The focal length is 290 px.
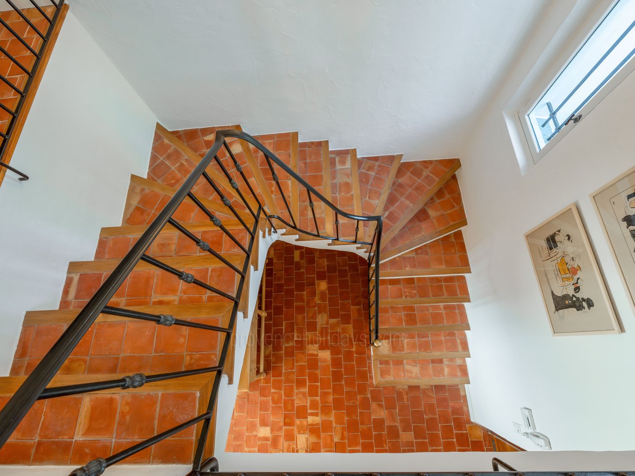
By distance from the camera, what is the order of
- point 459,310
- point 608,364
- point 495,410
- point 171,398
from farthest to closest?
point 459,310 > point 495,410 > point 608,364 > point 171,398

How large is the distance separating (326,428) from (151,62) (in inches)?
171

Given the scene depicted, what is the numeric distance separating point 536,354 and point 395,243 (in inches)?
60.8

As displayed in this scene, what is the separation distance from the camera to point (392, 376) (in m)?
3.34

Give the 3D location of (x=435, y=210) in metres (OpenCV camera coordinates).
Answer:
(1.38, -0.32, 3.43)

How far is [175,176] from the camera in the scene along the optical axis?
272 cm

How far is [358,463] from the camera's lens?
3.77 feet

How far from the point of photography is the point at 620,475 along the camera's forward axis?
0.86 meters

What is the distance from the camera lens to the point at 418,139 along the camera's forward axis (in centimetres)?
319

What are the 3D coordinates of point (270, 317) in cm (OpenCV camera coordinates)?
(-69, 118, 434)

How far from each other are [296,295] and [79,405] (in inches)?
124

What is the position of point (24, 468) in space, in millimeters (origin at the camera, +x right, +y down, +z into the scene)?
(-1210, 951, 1213)

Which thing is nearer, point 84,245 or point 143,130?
point 84,245

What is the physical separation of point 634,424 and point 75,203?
3471mm

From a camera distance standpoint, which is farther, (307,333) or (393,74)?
(307,333)

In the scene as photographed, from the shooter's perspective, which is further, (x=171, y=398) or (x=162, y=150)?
(x=162, y=150)

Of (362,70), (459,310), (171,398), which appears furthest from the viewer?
(459,310)

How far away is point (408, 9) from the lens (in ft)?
6.64

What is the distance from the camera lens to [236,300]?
1550 mm

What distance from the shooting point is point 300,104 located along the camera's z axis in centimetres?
276

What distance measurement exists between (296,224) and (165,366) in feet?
4.84

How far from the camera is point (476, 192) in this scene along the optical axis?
2.98 metres

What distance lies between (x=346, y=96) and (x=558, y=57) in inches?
59.7
